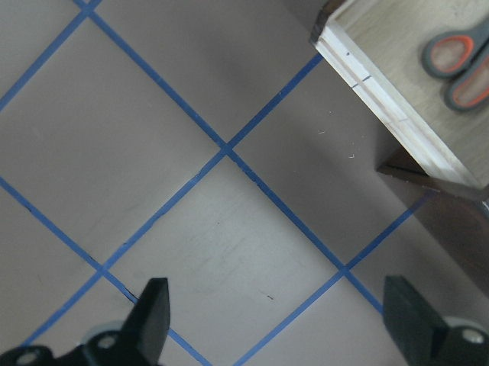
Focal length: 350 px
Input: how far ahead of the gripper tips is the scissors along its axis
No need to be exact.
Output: around 19 cm
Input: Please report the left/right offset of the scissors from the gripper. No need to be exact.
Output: right 19 cm
